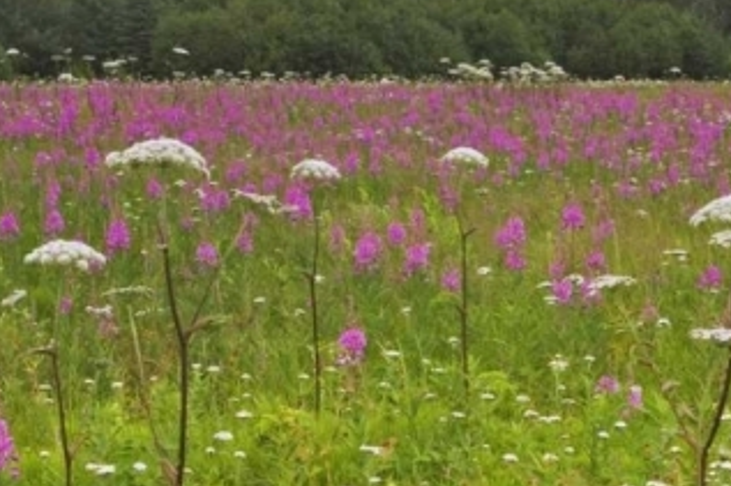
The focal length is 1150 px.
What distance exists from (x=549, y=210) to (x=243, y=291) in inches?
163

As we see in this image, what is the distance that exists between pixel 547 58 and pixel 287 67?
37.2ft

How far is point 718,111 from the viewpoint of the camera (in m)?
18.0

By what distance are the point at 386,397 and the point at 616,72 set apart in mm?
40210

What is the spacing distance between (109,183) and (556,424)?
6320mm

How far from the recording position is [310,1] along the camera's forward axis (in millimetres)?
38489

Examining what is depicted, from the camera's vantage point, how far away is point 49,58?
40819 millimetres

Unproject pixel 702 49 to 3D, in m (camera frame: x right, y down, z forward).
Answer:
(13.89, -7.98, 47.29)

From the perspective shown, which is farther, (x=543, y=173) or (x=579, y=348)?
(x=543, y=173)

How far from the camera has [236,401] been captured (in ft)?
21.6

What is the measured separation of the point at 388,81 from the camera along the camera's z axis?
2352 centimetres

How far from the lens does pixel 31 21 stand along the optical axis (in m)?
44.1

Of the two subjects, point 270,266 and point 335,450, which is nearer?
point 335,450

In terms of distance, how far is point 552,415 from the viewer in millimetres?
6054

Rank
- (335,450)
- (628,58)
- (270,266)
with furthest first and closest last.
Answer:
(628,58), (270,266), (335,450)

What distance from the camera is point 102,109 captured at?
15.6m

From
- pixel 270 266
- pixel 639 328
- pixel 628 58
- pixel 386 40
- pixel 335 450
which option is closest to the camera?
pixel 335 450

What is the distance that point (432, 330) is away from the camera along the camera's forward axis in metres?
7.75

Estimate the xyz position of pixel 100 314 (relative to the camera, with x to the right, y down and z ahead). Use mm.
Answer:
(-1740, 474, 7665)

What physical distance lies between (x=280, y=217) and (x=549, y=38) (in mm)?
36970

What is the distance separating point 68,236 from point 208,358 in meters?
3.02

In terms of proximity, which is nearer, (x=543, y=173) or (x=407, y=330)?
(x=407, y=330)

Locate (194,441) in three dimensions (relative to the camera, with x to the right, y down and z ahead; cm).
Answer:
(-86, 100, 583)
